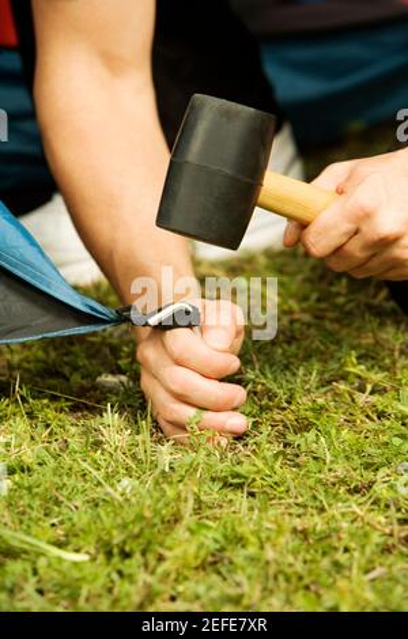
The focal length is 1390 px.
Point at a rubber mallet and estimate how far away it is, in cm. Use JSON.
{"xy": [229, 176], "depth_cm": 91.2}
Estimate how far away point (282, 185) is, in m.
0.948
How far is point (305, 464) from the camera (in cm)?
90.1
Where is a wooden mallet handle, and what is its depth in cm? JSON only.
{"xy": [294, 197], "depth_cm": 94.9}
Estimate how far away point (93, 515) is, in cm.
83.1
